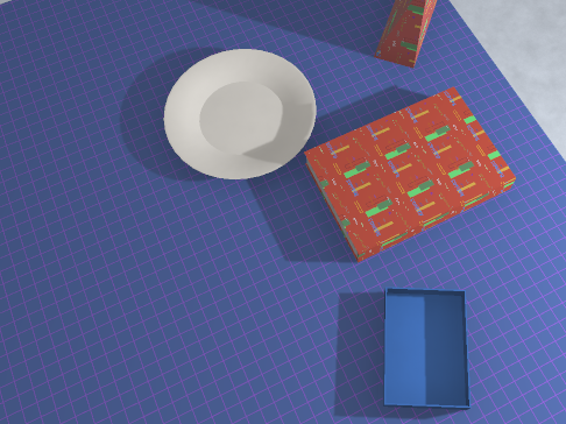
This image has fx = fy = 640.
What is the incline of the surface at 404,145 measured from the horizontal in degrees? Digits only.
0
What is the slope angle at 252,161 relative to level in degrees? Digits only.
22
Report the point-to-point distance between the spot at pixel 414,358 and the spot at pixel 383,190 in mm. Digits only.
193
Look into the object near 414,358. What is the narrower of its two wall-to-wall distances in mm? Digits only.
86
